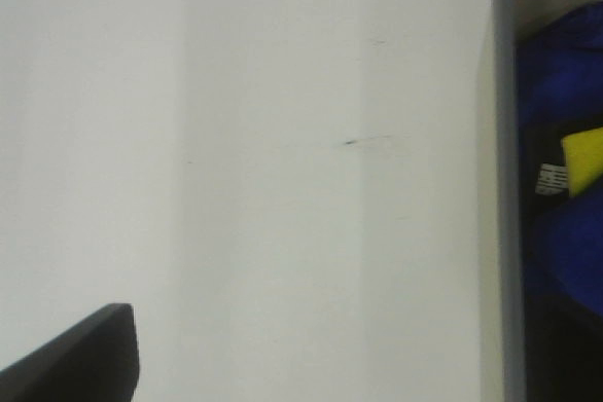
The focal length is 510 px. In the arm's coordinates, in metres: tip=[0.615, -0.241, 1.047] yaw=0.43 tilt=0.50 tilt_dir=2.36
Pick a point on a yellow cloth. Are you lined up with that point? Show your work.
Yellow cloth: at (595, 149)
Going straight down, the gripper lands at: (390, 278)
Offset right in the image ≈ 0.134 m
Offset up in the image ≈ 0.087 m
Image right, in the arm's axes = (cos(yaw), sin(yaw)) = (cos(0.43), sin(0.43)) = (0.909, 0.417)
Image up, in the arm's axes = (-sin(yaw), cos(yaw)) = (-0.417, 0.909)
Move = offset right × image right + offset up × image up = 0.134 × (0.909, 0.417) + 0.087 × (-0.417, 0.909) = (0.086, 0.135) m
Target = tip + move = (0.615, -0.241) + (0.086, 0.135) = (0.701, -0.106) m
Length of the move = √(0.086² + 0.135²) = 0.160 m
Lined up (within 0.02 m)? 0.160 ≥ 0.02, so no
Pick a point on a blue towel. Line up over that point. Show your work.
Blue towel: at (598, 242)
Going straight down, the gripper lands at: (390, 278)
Offset right in the image ≈ 0.130 m
Offset up in the image ≈ 0.027 m
Image right, in the arm's axes = (cos(yaw), sin(yaw)) = (cos(0.43), sin(0.43)) = (0.909, 0.417)
Image up, in the arm's axes = (-sin(yaw), cos(yaw)) = (-0.417, 0.909)
Move = offset right × image right + offset up × image up = 0.130 × (0.909, 0.417) + 0.027 × (-0.417, 0.909) = (0.107, 0.079) m
Target = tip + move = (0.615, -0.241) + (0.107, 0.079) = (0.722, -0.162) m
Length of the move = √(0.107² + 0.079²) = 0.133 m
Lined up to begin with (within 0.02 m)? 0.133 ≥ 0.02, so no
